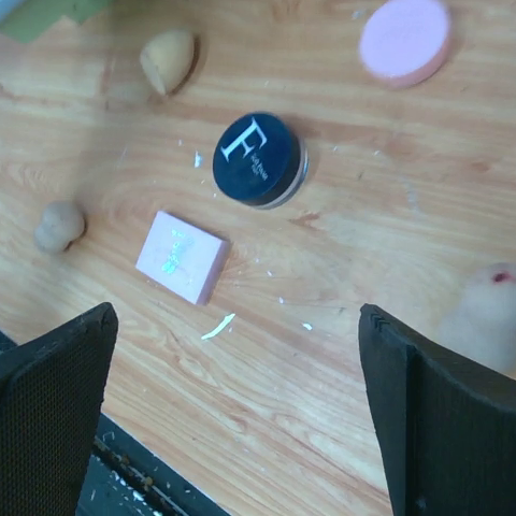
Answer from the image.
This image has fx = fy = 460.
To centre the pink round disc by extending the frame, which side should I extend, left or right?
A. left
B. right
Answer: B
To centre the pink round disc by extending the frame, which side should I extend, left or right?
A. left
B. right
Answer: B
